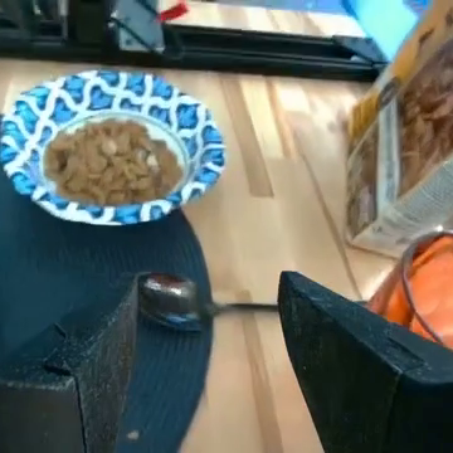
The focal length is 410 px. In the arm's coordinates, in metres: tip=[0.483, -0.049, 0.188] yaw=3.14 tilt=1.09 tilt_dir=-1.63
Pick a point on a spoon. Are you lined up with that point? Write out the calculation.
Spoon: at (171, 300)
Going straight down, the gripper lands: below the image
Offset right in the image ≈ 0.004 m
Offset up in the image ≈ 0.091 m
Image right, in the arm's axes = (cos(yaw), sin(yaw)) = (cos(3.14), sin(3.14)) = (-1.000, 0.002)
Image up, in the arm's axes = (-sin(yaw), cos(yaw)) = (-0.002, -1.000)
Move = offset right × image right + offset up × image up = 0.004 × (-1.000, 0.002) + 0.091 × (-0.002, -1.000) = (-0.004, -0.091) m
New position = tip + move = (0.483, -0.049) + (-0.004, -0.091) = (0.479, -0.140) m
Distance to move = √((-0.004)² + (-0.091)²) = 0.091 m
Lined up (within 0.02 m)? 0.091 ≥ 0.02, so no
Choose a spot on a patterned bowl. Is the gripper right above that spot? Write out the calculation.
Patterned bowl: at (112, 141)
Going straight down, the gripper lands: below the image
Offset right in the image ≈ -0.054 m
Offset up in the image ≈ 0.251 m
Image right, in the arm's axes = (cos(yaw), sin(yaw)) = (cos(3.14), sin(3.14)) = (-1.000, 0.002)
Image up, in the arm's axes = (-sin(yaw), cos(yaw)) = (-0.002, -1.000)
Move = offset right × image right + offset up × image up = -0.054 × (-1.000, 0.002) + 0.251 × (-0.002, -1.000) = (0.053, -0.251) m
New position = tip + move = (0.483, -0.049) + (0.053, -0.251) = (0.536, -0.300) m
Distance to move = √(0.053² + (-0.251)²) = 0.257 m
Lined up (within 0.02 m)? 0.257 ≥ 0.02, so no
